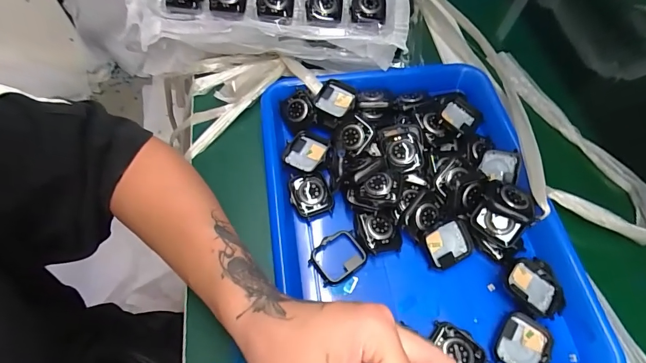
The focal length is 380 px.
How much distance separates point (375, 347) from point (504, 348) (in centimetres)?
16.0

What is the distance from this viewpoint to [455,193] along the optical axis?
13.27 inches

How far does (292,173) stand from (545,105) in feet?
1.020

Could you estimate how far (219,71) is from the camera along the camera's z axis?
0.444m

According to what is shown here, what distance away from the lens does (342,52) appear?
16.28 inches

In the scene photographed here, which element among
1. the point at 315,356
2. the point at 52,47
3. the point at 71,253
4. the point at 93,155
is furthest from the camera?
the point at 52,47

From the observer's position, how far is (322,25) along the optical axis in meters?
0.392

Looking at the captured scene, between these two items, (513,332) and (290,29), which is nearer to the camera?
(513,332)

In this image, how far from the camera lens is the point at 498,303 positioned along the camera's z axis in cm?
31.8

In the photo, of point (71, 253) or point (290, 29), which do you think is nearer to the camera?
point (71, 253)

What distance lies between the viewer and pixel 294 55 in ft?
1.391

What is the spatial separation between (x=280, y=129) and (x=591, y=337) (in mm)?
329

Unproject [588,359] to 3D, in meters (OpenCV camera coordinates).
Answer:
(0.202, 0.135, 0.285)

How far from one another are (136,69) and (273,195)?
1.273m

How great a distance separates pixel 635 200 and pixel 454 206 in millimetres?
197

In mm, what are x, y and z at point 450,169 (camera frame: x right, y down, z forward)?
(118, -11, 350)

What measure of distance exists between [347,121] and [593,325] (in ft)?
0.878

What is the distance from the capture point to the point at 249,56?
0.439m

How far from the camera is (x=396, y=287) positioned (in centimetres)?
33.7

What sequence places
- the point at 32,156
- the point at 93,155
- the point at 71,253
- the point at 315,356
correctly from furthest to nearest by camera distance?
the point at 71,253
the point at 93,155
the point at 32,156
the point at 315,356

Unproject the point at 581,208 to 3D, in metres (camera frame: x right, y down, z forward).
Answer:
(0.239, 0.025, 0.346)

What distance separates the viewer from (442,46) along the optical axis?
1.599 ft

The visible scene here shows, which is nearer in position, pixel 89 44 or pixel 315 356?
pixel 315 356
